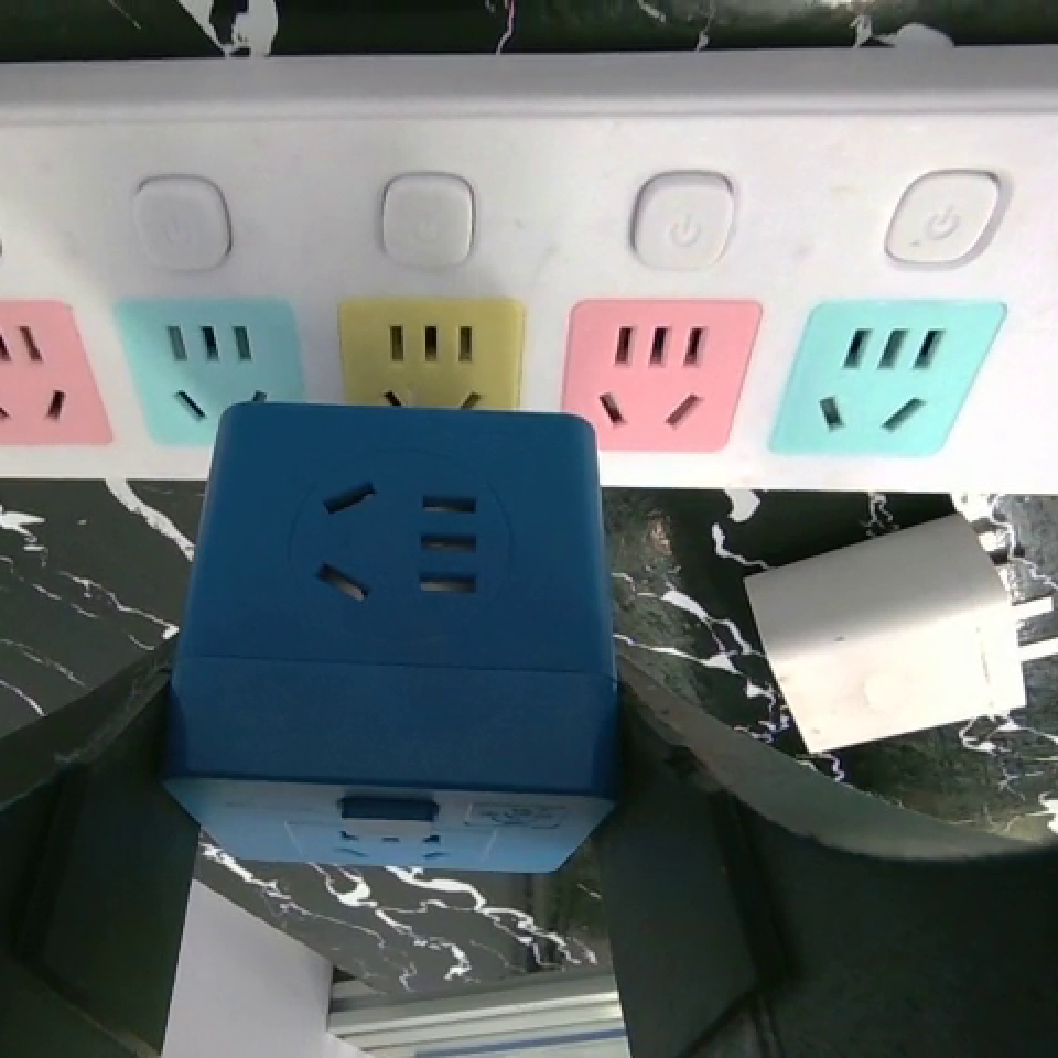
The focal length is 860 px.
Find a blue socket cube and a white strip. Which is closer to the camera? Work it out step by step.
Blue socket cube: pixel (391, 620), depth ≈ 11.5 cm
White strip: pixel (408, 155), depth ≈ 13.5 cm
Depths: 11.5 < 13.5
Closer: blue socket cube
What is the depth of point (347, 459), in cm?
12.7
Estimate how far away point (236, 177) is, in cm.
13.9
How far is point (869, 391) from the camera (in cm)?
16.0
